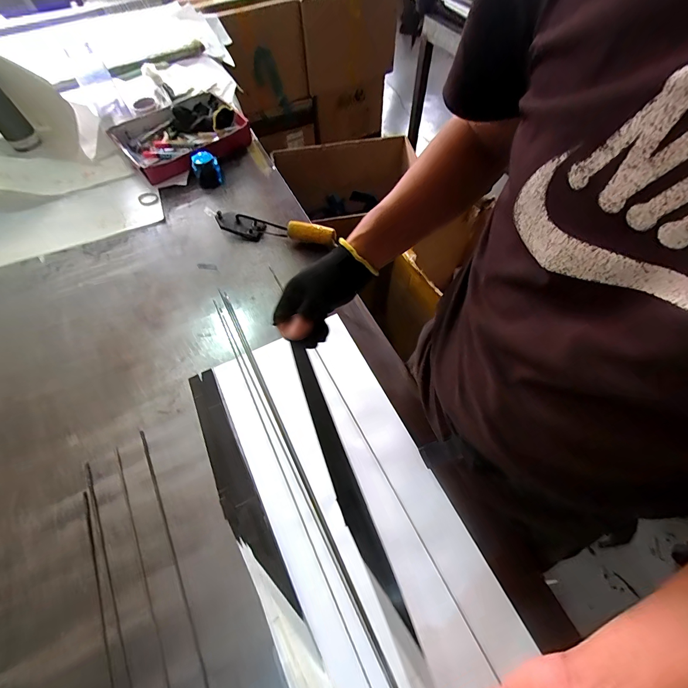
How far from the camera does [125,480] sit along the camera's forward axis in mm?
514

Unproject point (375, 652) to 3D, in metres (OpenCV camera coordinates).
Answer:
(0.039, 0.378, 0.417)

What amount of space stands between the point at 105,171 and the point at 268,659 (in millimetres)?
1104

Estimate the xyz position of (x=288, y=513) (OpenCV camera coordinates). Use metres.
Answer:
(-0.081, 0.244, 0.491)

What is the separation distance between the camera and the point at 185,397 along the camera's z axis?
1.909ft

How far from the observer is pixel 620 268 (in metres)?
0.19

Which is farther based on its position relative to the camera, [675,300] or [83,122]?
[83,122]

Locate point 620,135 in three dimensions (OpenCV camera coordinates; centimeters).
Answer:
(13.6, -10.2, 16.7)

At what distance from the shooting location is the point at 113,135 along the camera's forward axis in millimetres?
899

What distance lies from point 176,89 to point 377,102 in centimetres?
130.5

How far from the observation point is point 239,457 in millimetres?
525

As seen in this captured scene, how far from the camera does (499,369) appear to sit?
0.29m

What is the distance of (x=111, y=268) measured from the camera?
28.54 inches

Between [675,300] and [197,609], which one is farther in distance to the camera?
[197,609]

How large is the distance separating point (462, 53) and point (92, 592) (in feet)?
2.36

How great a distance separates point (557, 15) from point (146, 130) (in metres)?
1.10

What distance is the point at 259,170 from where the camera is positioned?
880mm

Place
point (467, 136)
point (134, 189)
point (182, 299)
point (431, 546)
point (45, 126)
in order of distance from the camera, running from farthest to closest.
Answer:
point (45, 126) > point (134, 189) > point (182, 299) > point (431, 546) > point (467, 136)

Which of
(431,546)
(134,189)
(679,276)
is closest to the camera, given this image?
(679,276)

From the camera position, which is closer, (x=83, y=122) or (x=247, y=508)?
(x=247, y=508)

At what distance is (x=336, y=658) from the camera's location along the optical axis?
0.41 m

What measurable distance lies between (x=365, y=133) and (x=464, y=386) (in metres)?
2.18

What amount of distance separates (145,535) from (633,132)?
2.046 feet
